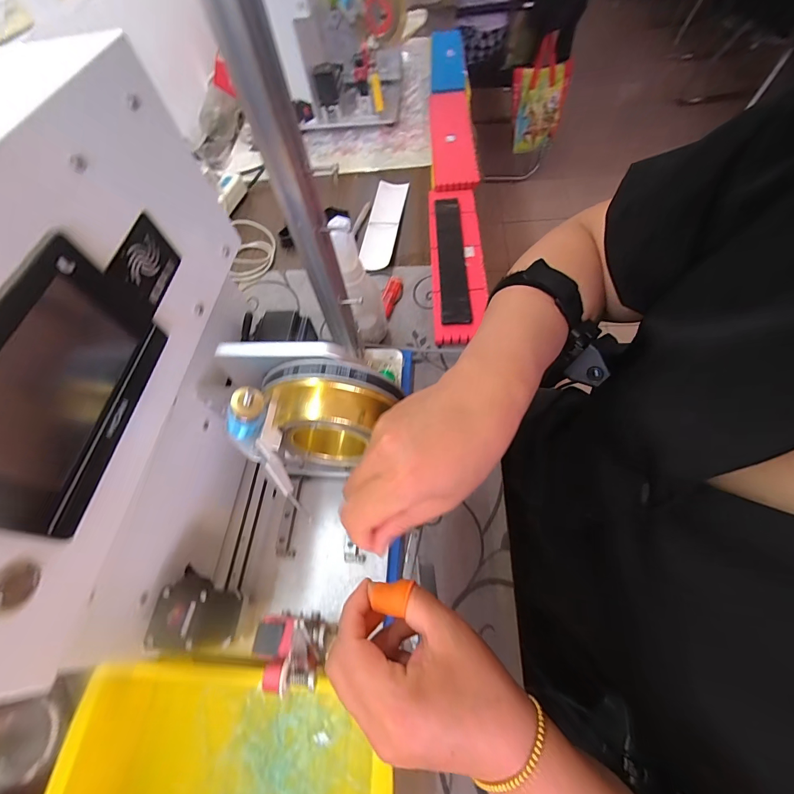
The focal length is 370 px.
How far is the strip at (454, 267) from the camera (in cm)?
58.0
